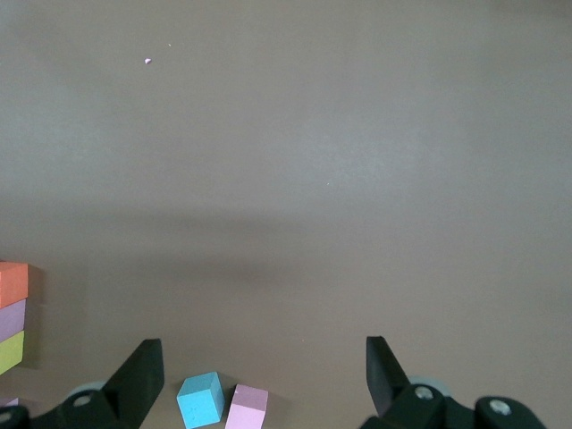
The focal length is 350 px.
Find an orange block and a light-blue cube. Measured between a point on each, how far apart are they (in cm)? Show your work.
Orange block: at (12, 273), depth ~ 58.7 cm
Light-blue cube: at (199, 398), depth ~ 57.5 cm
Difference in the image plane ~ 38.4 cm
Depth difference = 58.7 - 57.5 = 1.2 cm
Straight-line distance = sqrt(difference in the image plane**2 + depth difference**2) = sqrt(38.4**2 + 1.2**2) = 38.4 cm
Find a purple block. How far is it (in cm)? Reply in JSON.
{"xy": [19, 310], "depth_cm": 61.1}
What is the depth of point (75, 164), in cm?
60.1
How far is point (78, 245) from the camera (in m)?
0.61
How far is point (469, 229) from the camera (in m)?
0.59
